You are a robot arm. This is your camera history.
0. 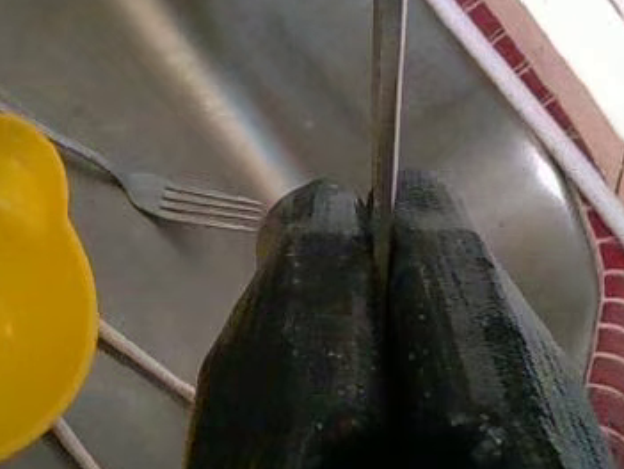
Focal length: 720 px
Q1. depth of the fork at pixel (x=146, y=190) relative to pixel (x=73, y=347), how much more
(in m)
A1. The fork at pixel (x=146, y=190) is 0.108 m farther back.

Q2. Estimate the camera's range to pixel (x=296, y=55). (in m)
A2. It's about 0.354 m away.

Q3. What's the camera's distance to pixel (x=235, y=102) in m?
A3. The camera is 0.372 m from pixel (x=235, y=102).

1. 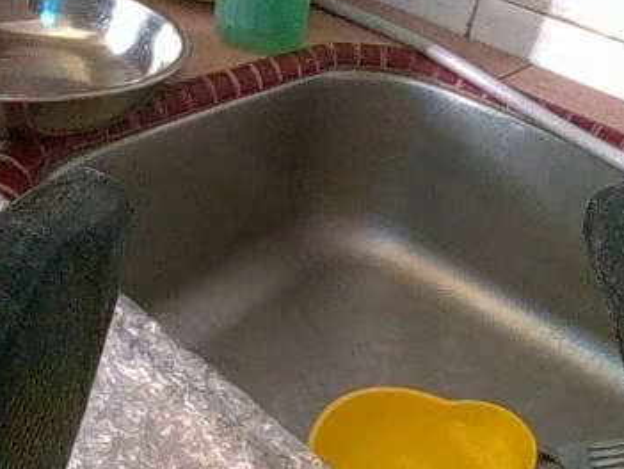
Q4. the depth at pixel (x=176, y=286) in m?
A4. Depth: 0.431 m.

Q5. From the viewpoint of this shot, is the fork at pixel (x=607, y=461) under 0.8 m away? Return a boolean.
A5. True

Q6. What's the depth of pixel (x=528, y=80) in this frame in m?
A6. It's about 0.490 m away.

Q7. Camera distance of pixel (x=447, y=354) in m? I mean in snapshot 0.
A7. Maybe 0.063 m.

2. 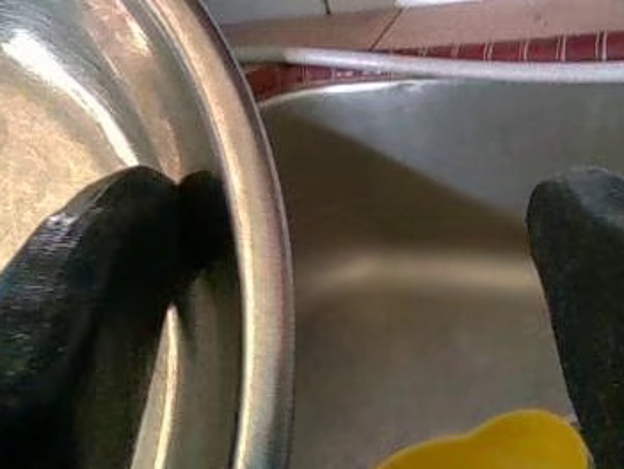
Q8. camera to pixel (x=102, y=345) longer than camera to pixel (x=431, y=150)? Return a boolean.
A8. False

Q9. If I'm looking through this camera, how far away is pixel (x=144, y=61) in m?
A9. 0.100 m from the camera.

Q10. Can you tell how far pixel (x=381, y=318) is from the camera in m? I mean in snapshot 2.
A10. Depth: 0.453 m.

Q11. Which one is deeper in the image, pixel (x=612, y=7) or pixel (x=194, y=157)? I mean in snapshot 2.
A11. Pixel (x=612, y=7) is the more distant one.

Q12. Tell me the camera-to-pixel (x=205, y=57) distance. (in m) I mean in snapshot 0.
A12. Roughly 0.370 m.

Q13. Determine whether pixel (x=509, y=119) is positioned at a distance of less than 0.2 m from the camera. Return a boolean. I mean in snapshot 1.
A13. False

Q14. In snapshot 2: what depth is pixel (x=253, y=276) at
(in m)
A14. Estimated at 0.077 m.

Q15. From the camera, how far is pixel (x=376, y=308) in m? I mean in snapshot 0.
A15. Maybe 0.071 m.

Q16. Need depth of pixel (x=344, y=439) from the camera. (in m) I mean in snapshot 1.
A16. Approximately 0.355 m.

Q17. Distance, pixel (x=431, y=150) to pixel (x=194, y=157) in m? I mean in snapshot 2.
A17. Roughly 0.327 m.

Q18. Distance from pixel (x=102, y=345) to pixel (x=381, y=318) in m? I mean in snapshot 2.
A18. It's about 0.393 m.

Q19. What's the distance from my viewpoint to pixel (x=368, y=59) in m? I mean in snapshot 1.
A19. The depth is 0.486 m.

